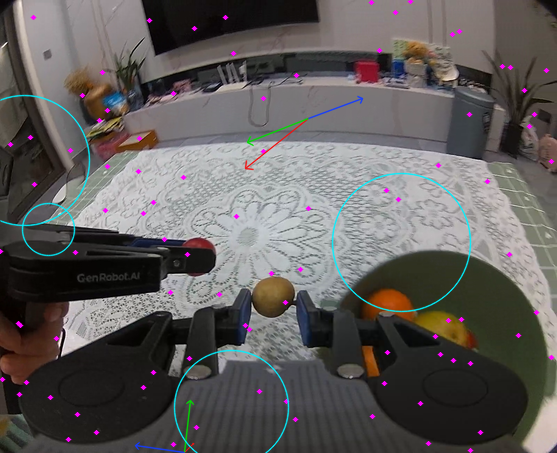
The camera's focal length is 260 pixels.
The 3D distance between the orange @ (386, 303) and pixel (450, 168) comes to 39.2 cm.
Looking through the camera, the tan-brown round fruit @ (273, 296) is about 13.7 cm away.
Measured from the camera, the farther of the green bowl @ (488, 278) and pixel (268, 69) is pixel (268, 69).
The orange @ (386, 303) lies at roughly 18.1 cm from the camera.
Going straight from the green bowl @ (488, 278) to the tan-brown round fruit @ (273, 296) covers 19.4 cm.
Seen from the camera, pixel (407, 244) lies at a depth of 30.5 cm.
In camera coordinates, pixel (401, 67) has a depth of 124.4 cm.
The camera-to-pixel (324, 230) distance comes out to 34.5 cm.
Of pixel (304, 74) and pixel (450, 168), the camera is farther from pixel (304, 74).
